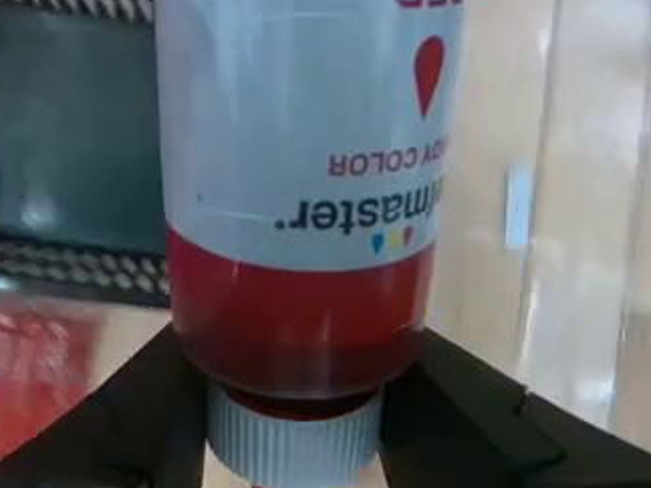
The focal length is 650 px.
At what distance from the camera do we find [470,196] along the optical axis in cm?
27.6

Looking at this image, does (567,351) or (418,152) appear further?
(567,351)

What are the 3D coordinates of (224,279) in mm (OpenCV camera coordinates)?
(-12, 4, 75)

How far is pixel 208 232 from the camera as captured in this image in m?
0.074

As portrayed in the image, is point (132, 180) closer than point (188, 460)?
No

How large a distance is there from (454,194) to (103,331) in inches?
5.91

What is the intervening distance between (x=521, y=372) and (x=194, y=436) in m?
0.224

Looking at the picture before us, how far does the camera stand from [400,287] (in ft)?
0.258

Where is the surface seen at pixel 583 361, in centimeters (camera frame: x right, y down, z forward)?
(10.5, 4.9, 28.8)

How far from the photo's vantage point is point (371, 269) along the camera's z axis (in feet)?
0.246

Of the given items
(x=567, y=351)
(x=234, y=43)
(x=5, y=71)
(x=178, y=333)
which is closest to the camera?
(x=234, y=43)

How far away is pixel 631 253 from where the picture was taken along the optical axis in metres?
0.294

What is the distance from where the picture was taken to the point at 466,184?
276 mm

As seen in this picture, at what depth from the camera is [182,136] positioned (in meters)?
0.072

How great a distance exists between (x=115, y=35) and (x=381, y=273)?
202mm

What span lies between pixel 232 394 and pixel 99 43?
196mm

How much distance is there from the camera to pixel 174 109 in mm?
72

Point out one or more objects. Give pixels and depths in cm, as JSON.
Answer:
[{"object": "red bottle", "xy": [309, 122], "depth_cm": 6.6}]
